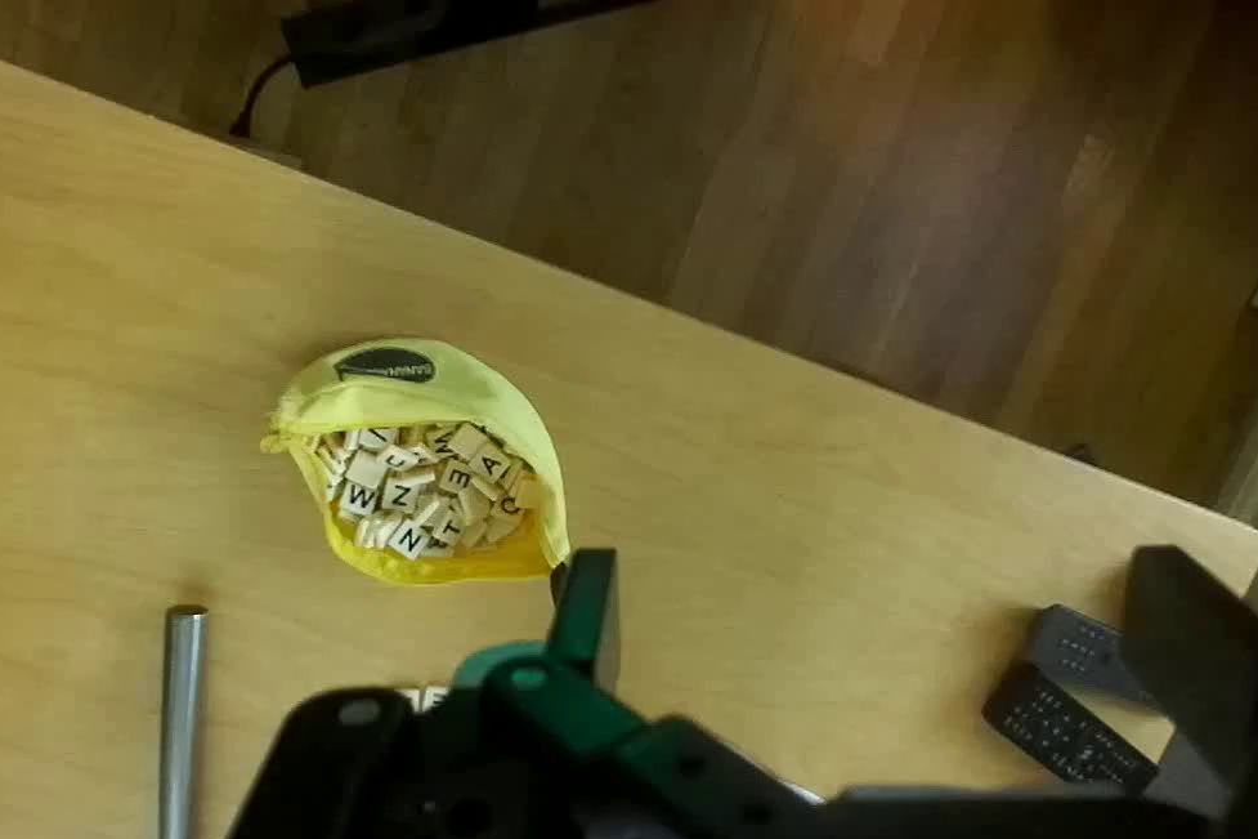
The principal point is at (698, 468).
[request] Estimate the offset from the camera to the pouch in centimetres, expressed along x right, y forward, z up.
[reply] (-14.8, 50.6, 3.6)
